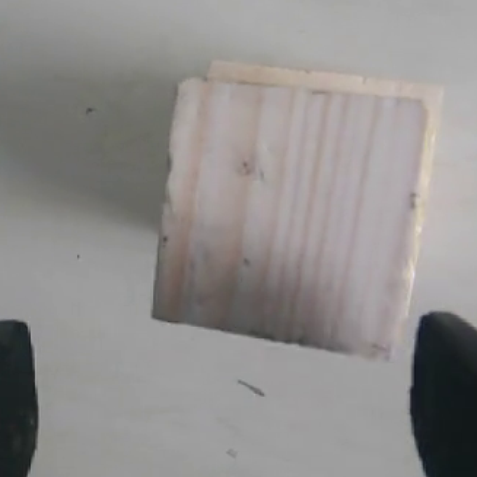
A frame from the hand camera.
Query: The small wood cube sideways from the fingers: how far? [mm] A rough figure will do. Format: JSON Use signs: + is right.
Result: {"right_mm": 14}
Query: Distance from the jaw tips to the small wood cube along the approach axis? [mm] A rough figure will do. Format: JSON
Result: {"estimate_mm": 25}
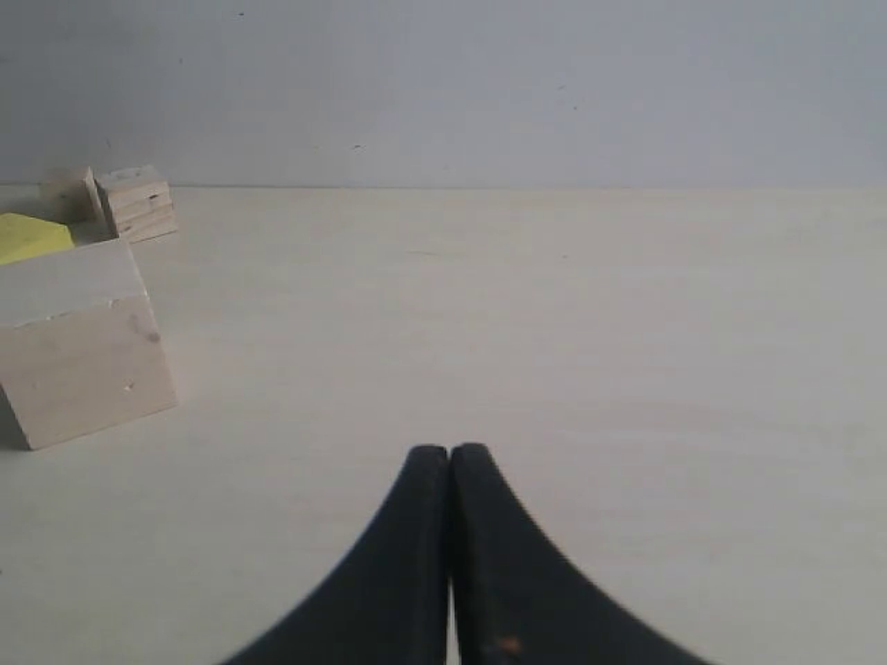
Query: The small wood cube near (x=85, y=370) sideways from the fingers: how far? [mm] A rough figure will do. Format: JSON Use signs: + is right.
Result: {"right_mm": -193}
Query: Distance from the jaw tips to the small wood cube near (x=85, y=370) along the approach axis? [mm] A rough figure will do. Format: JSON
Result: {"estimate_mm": 241}
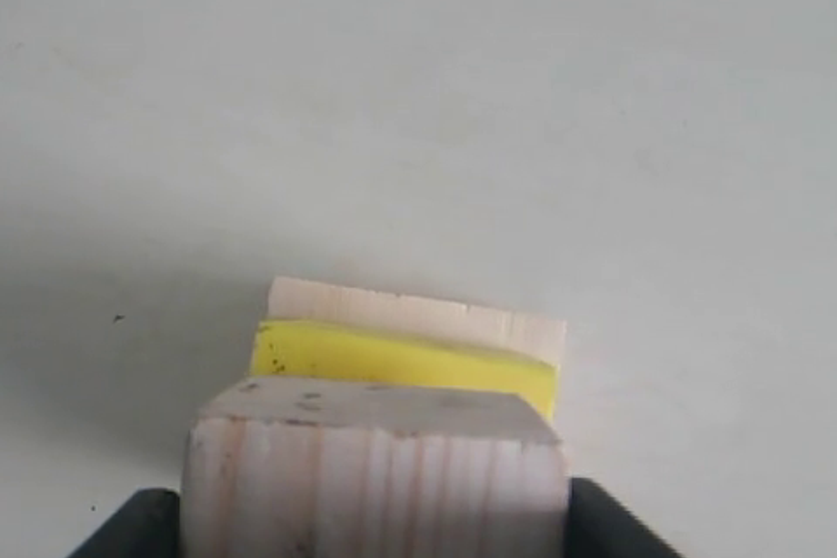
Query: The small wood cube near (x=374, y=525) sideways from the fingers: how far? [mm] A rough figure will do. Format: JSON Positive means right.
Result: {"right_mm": 1}
